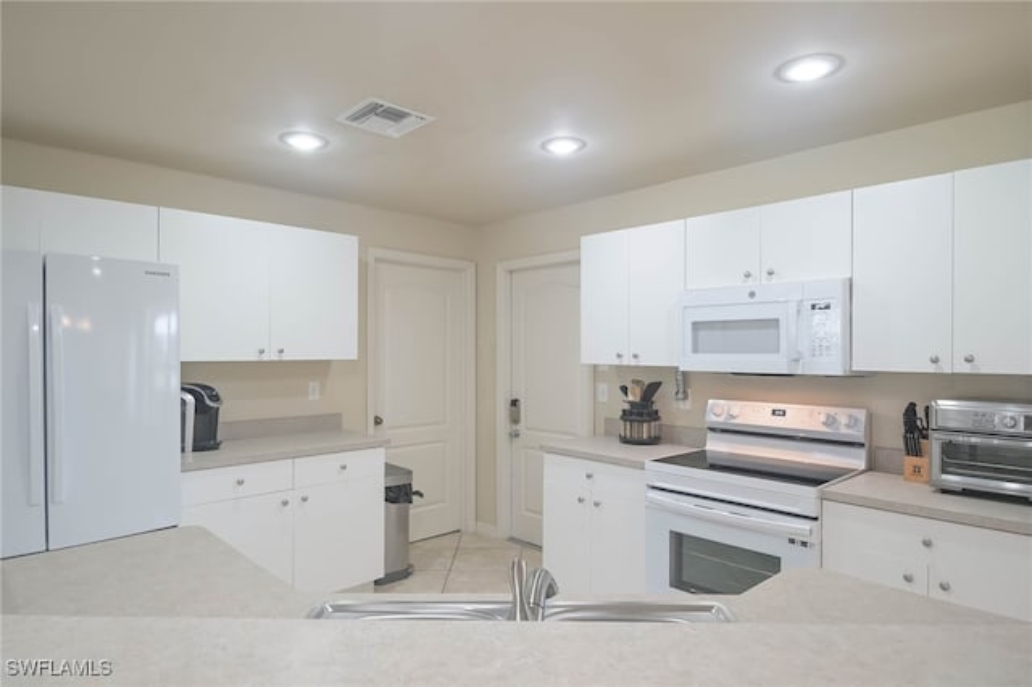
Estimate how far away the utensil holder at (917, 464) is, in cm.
243.6
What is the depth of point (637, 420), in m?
3.40
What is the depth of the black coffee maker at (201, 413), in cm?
303.5
